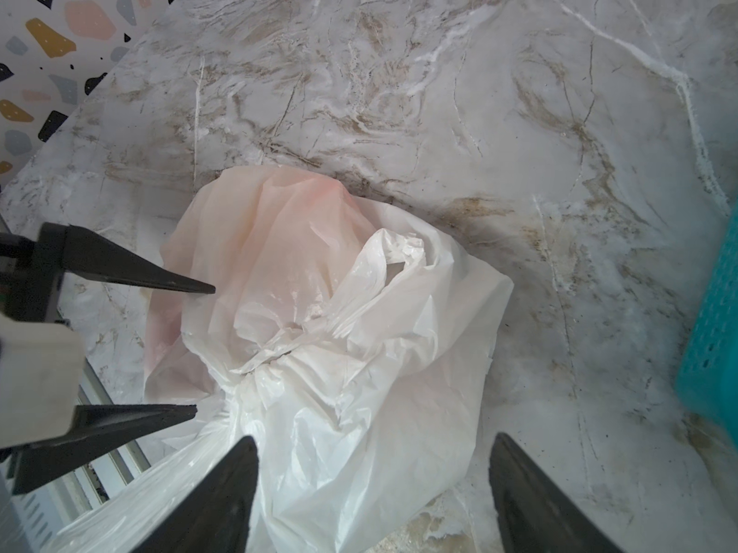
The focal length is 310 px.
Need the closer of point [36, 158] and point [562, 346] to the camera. Point [562, 346] is in front.
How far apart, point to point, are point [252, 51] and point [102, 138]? It comes to 256 millimetres.
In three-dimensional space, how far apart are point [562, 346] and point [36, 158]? Estimated: 753 millimetres.
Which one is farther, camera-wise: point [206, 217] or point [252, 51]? Point [252, 51] is deeper.
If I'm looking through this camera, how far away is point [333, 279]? Maybe 225 millimetres.
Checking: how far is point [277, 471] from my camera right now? 165 millimetres from the camera.
